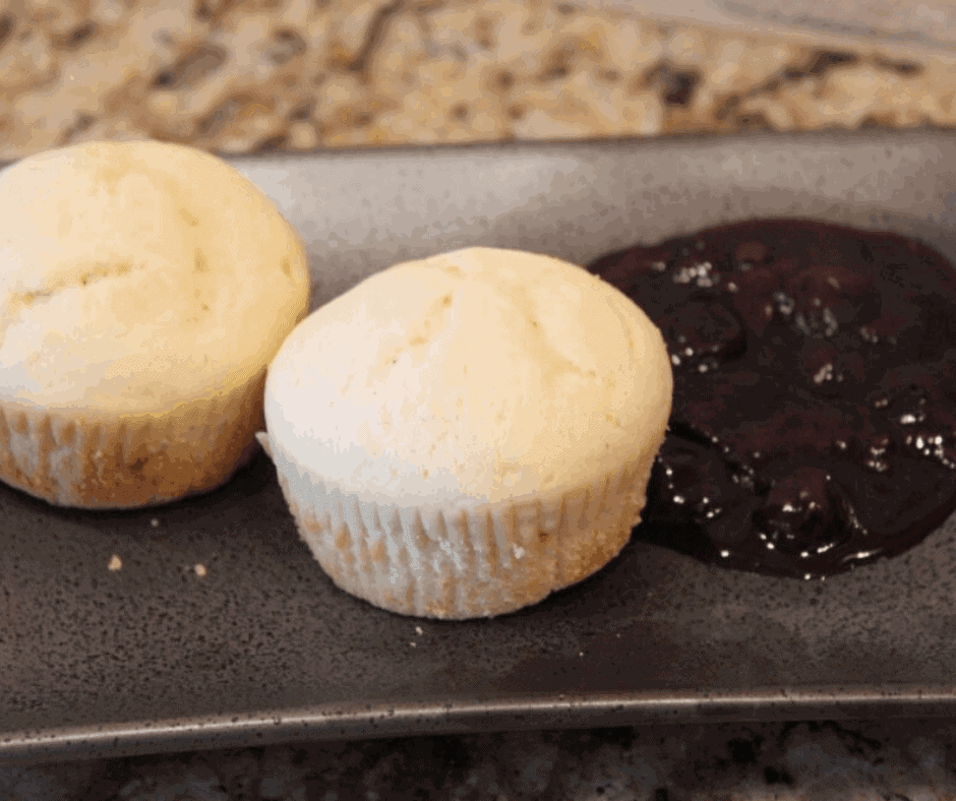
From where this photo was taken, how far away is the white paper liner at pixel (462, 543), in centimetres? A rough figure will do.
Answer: ~26 centimetres
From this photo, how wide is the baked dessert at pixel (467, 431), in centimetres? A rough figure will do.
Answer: ~7 centimetres
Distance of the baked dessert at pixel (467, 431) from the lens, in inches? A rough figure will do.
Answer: ~10 inches
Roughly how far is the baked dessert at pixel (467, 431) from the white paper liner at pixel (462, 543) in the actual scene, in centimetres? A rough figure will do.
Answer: ~2 centimetres
